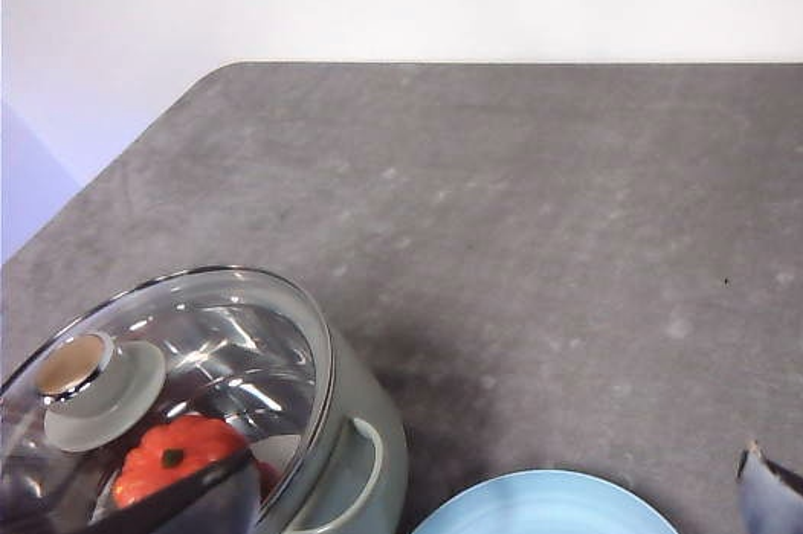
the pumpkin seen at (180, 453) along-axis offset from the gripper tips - 24 centimetres.
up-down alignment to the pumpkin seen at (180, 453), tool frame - Down: 14 centimetres.
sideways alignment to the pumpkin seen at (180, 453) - Left: 19 centimetres.
